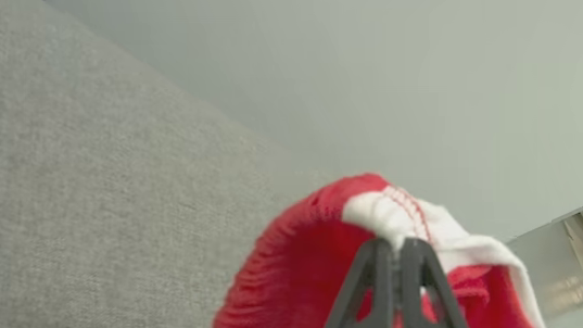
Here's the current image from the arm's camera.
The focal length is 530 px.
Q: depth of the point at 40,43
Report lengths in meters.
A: 0.26
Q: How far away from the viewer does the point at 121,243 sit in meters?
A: 0.23
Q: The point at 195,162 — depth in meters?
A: 0.30
